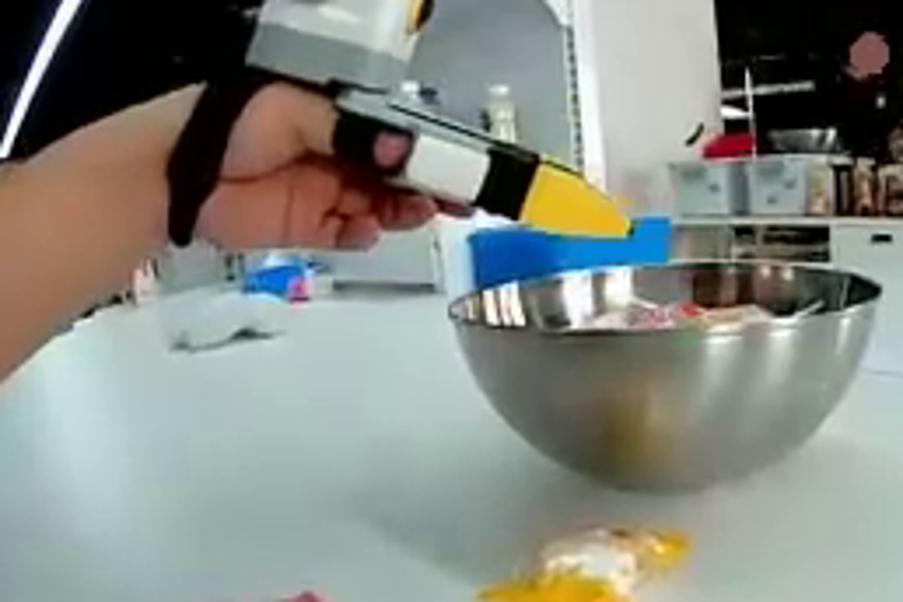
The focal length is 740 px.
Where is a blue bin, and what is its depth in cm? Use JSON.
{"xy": [505, 253], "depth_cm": 105.6}
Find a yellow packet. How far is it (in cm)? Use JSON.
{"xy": [582, 586], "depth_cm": 23.0}
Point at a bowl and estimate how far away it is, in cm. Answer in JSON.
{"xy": [638, 407], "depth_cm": 26.7}
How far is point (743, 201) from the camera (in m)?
2.779
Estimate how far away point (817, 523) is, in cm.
29.1
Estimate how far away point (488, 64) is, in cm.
131.1
